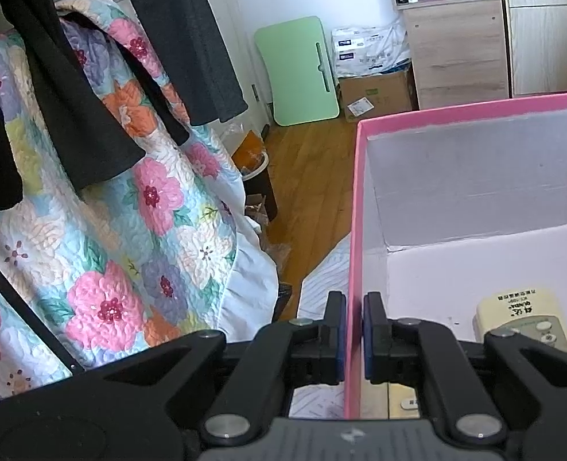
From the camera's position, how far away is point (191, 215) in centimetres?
100.0

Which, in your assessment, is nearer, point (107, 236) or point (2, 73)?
point (2, 73)

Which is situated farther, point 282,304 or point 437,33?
point 437,33

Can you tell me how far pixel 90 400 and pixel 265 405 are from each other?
3.2 cm

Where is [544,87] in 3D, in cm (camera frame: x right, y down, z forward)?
(120.2, -66.2, 163.6)

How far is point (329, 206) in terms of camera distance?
1706 millimetres

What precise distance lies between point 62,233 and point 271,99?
2.018 m

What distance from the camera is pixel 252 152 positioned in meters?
1.568

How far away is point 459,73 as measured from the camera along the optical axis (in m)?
1.744

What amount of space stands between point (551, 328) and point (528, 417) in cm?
17.9

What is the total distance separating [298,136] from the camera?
7.506 feet

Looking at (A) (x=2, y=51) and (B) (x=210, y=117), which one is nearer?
(A) (x=2, y=51)

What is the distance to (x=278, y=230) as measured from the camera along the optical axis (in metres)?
1.675

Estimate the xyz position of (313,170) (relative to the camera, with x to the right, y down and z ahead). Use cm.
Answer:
(13.5, -27.8, 195.8)

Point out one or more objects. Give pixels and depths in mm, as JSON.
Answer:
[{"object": "pink box", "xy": [516, 109], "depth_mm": 235}]

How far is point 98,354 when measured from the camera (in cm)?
67.5

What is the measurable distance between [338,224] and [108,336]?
106.4cm

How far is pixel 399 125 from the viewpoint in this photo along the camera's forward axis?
0.259 metres
